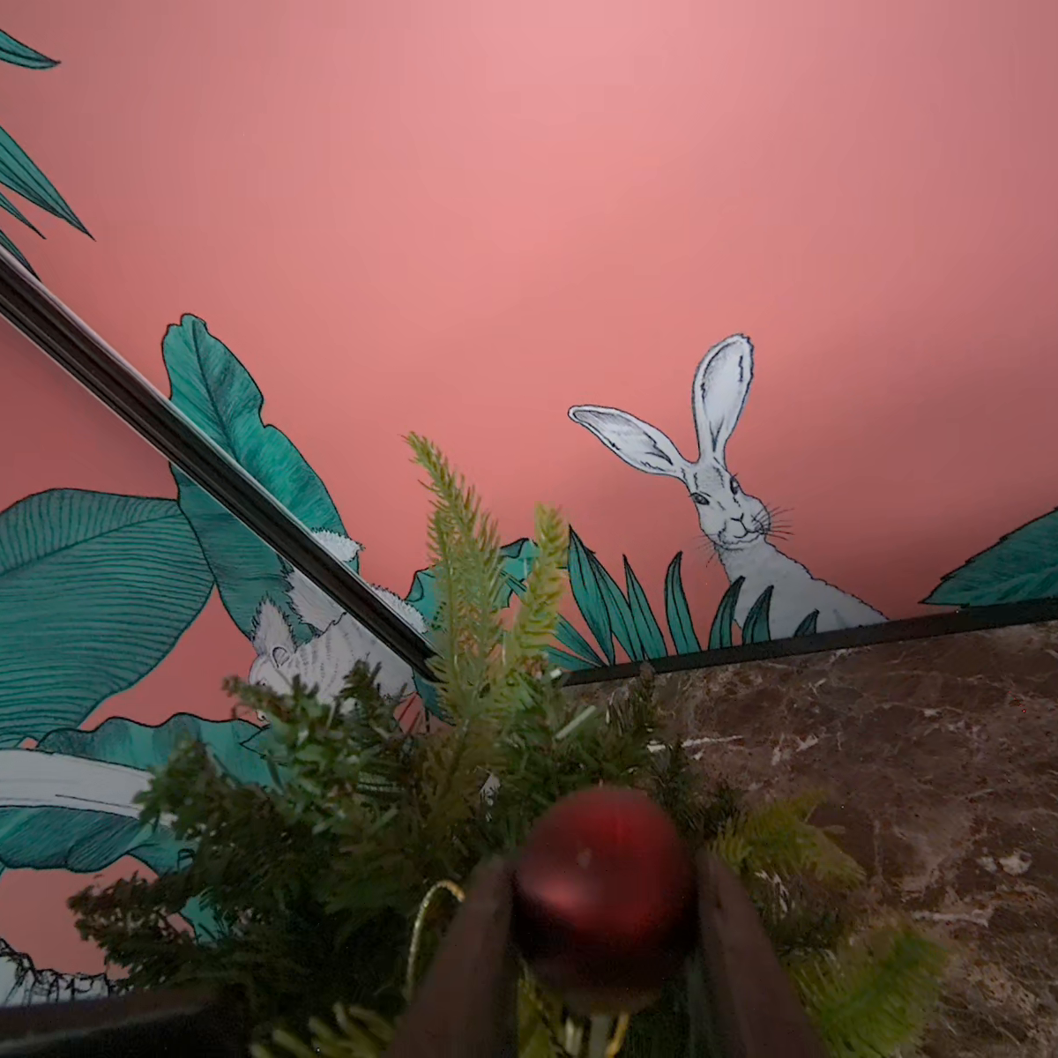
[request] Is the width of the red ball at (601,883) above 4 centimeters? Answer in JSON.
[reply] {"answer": false}
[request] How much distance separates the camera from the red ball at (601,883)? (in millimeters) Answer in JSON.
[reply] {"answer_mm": 77}
